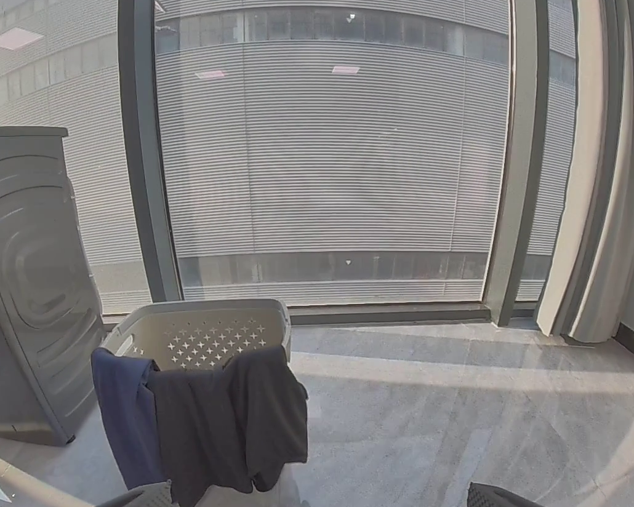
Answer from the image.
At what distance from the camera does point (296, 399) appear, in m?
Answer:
0.52
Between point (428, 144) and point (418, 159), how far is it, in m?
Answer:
0.07
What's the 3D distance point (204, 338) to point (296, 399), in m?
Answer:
0.35
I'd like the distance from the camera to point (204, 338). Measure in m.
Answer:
0.76
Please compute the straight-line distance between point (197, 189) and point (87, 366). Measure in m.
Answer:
0.78
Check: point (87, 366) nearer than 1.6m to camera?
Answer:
yes
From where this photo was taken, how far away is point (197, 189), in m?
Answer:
1.26
